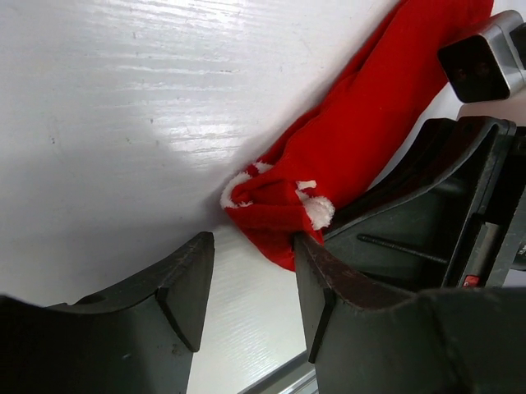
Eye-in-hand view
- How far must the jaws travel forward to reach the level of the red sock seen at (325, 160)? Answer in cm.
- 4.0 centimeters
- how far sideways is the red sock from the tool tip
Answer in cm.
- 3.7 centimeters to the right
